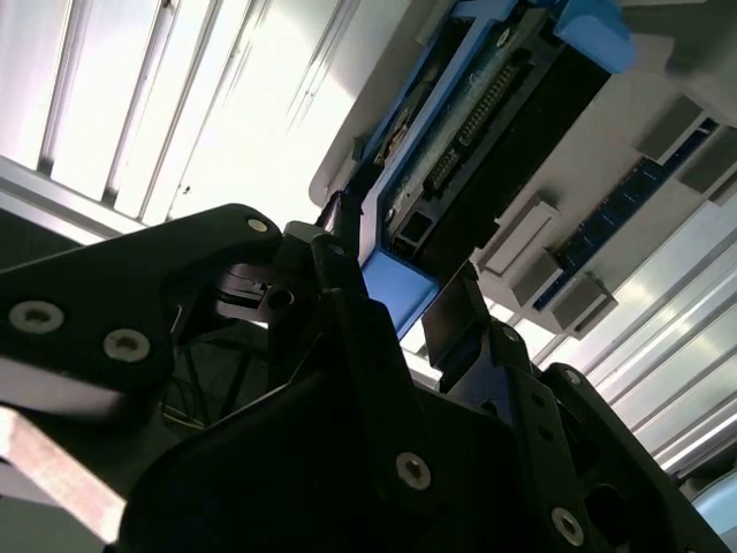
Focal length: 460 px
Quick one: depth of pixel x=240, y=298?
10.1 centimeters.
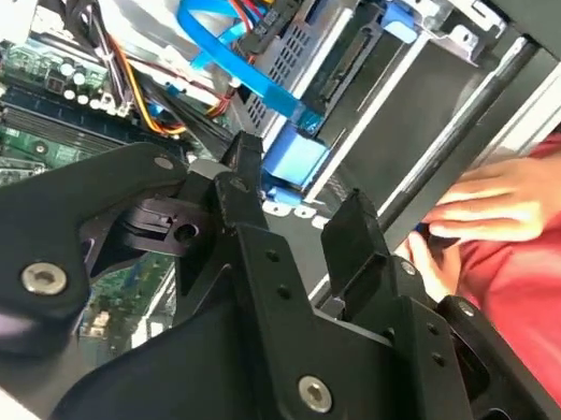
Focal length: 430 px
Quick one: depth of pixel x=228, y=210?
10.1 centimeters.
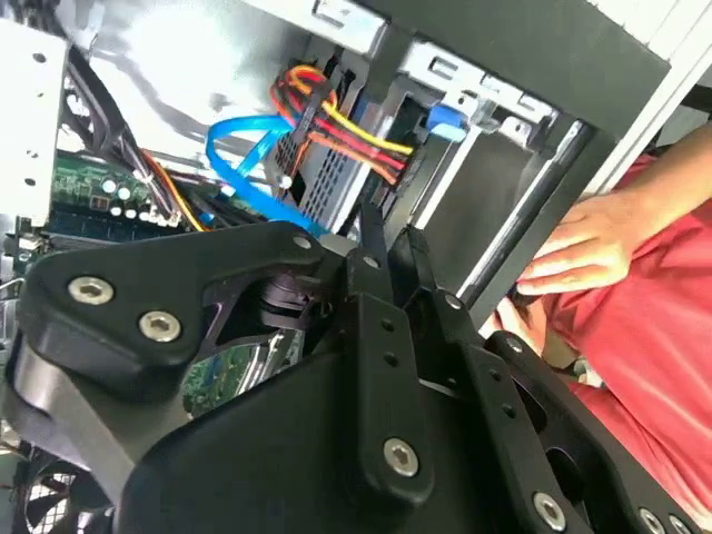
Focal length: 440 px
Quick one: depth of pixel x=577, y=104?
18.4 centimeters.
